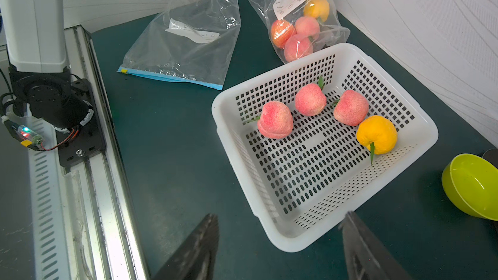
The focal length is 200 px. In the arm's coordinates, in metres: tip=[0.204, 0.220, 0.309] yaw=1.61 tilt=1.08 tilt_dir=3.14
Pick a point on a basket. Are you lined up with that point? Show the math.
Basket: at (287, 240)
Where the gripper would land if lowered vertically: (263, 250)
Gap right in the picture ≈ 0.028 m
Gap up in the picture ≈ 0.007 m
Picture right, in the arm's axes = (cos(yaw), sin(yaw)) = (cos(1.61), sin(1.61)) = (-0.039, 0.999)
Picture up, in the arm's axes = (-sin(yaw), cos(yaw)) = (-0.999, -0.039)
Move = gap right × picture right + gap up × picture up = 0.028 × (-0.039, 0.999) + 0.007 × (-0.999, -0.039) = (-0.008, 0.028) m
Goal = tip + move = (0.204, 0.220) + (-0.008, 0.028) = (0.196, 0.248) m
Distance to move = √((-0.008)² + 0.028²) = 0.029 m
Lined up (within 0.02 m)? 0.029 ≥ 0.02, so no
